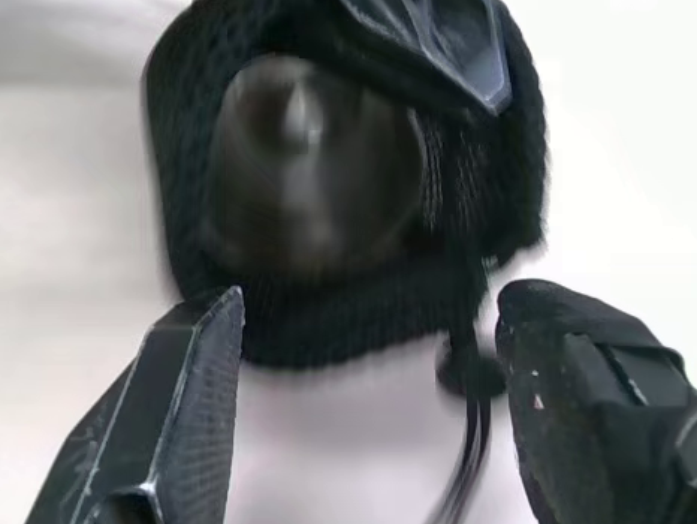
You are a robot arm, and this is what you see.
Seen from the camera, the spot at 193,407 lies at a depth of three inches.
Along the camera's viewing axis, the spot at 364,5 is four inches out.
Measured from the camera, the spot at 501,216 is five inches away.
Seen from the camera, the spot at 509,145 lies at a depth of four inches.
